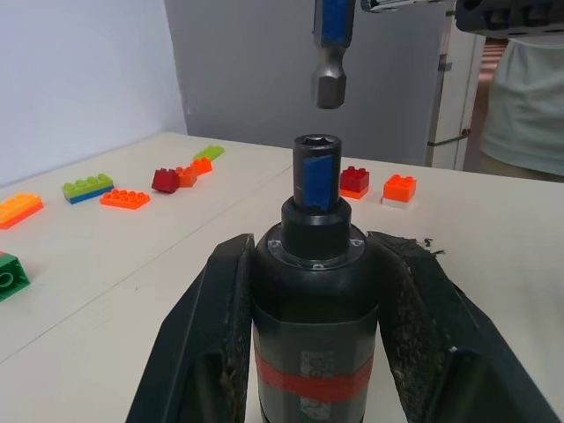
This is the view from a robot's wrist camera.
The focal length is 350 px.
pixel column 72, row 164 depth: 627 mm
pixel column 524, row 263 z-depth: 309 mm
camera depth of pixel column 169, row 72: 781 mm
d(pixel column 169, row 72, pixel column 56, row 178): 359 mm
pixel column 122, row 278 depth estimate: 321 mm
line length pixel column 524, row 263 to pixel column 122, row 278: 366 mm
